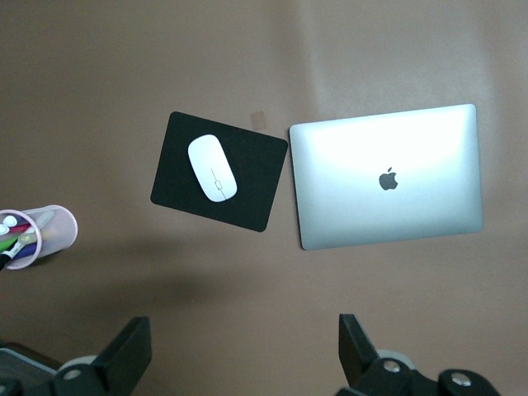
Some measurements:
Find the cup in the camera frame (x right, y up, z backward) and report its coordinates in inches.
(-13.8, -1.4, -20.6)
Measured from the camera, what are the coordinates of the silver laptop along x right, y up, z backward? Please use inches.
(7.6, 1.5, -20.6)
